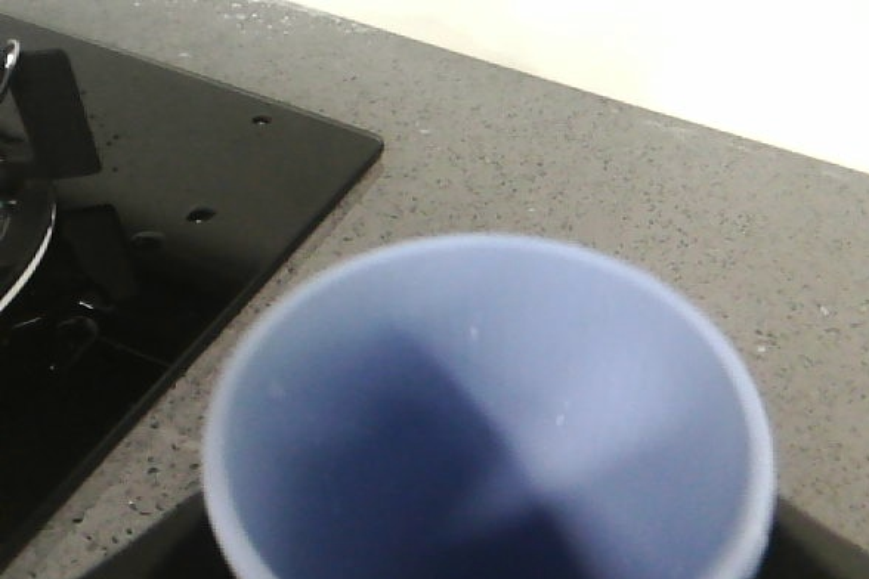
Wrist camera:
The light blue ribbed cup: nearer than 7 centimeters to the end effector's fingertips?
Yes
